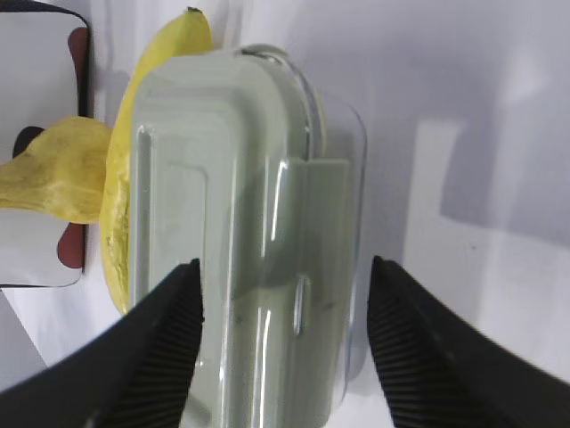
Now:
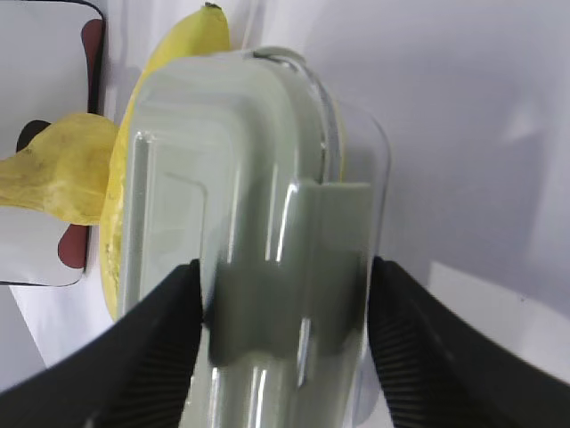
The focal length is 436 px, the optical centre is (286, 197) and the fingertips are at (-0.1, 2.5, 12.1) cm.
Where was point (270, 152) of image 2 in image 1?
[262, 136]
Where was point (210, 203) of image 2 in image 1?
[211, 185]
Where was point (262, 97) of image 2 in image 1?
[253, 89]
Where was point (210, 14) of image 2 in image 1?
[192, 17]
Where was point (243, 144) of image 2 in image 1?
[238, 131]
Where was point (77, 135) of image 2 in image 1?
[72, 138]
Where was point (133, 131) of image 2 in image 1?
[135, 125]
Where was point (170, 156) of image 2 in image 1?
[171, 146]
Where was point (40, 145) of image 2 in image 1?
[38, 149]
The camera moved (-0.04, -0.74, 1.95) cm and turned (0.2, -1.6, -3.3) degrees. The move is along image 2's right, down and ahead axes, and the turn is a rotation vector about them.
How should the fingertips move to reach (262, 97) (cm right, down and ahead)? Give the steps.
Match in image 1: (253, 89)
Lens distortion: small
Without the rotation = (253, 89) rotated by (-0.2, 1.6, 3.3) degrees = (271, 89)
Shift in x = 271 - 262 = 9 px, too small to triangulate
Estimated depth ~ 10.8 cm
Right of the camera = (x - centre x) * depth / focal length = (262 - 286) * 10.8 / 436 = -0.6 cm
Down from the camera = (y - centre y) * depth / focal length = (97 - 197) * 10.8 / 436 = -2.5 cm
Offset = (right, down, depth) - fingertips = (-0.6, -2.5, 10.8) - (-0.1, 2.5, 12.1) = (-0.5, -5.0, -1.3) cm
Is that point where the fingertips would close? no
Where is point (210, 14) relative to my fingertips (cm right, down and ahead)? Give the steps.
Match in image 1: (192, 17)
Lens distortion: small
Without the rotation = (192, 17) rotated by (-0.2, 1.6, 3.3) degrees = (215, 15)
Shift in x = 215 - 210 = 5 px, too small to triangulate
Estimated depth ~ 19.8 cm
Right of the camera = (x - centre x) * depth / focal length = (210 - 286) * 19.8 / 436 = -3.5 cm
Down from the camera = (y - centre y) * depth / focal length = (14 - 197) * 19.8 / 436 = -8.3 cm
Offset = (right, down, depth) - fingertips = (-3.5, -8.3, 19.8) - (-0.1, 2.5, 12.1) = (-3.4, -10.8, 7.7) cm
Is that point where the fingertips would close? no
